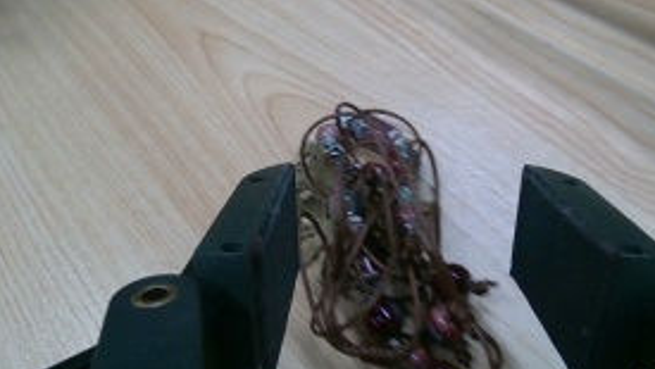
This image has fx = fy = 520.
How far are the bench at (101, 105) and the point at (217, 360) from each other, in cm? approx. 13.9 centimeters
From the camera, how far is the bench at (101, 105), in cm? approx. 18.7 centimeters
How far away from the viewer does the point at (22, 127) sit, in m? approx. 0.188 meters
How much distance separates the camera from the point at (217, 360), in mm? approx. 75 millimeters
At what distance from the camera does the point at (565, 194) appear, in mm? approx. 85 millimeters
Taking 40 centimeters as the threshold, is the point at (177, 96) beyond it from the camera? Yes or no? no
